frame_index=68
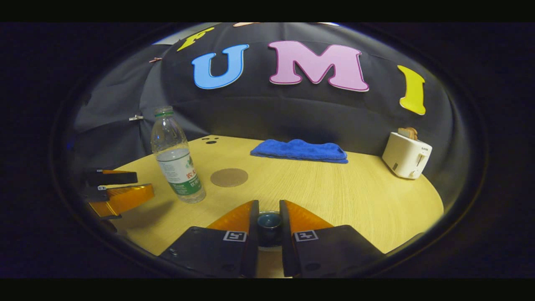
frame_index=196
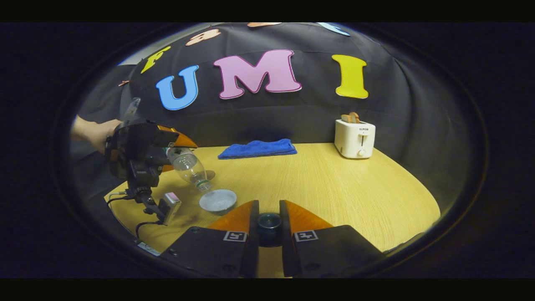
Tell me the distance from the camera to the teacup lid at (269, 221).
10.1 cm.
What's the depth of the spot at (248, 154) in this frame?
56.9 cm.
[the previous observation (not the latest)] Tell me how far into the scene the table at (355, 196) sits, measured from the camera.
24.7 cm.
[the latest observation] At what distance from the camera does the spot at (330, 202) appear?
26.2 cm.
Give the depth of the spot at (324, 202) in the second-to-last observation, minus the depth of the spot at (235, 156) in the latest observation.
-32.9 cm.
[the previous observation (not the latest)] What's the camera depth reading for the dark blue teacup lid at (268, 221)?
10.3 cm.
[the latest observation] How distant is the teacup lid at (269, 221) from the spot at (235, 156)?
49.8 cm.
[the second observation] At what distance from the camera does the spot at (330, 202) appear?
26.1 cm.
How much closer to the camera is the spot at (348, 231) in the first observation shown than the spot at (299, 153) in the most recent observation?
49.4 cm.
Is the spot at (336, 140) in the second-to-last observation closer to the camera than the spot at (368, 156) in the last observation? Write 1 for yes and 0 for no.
0
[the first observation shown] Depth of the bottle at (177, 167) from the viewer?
17.9 cm.
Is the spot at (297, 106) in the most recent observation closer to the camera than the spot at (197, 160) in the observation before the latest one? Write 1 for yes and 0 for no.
0
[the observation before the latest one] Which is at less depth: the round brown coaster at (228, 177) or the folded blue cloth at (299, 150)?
The round brown coaster.
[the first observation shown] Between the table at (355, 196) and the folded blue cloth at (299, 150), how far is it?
27.6 cm.
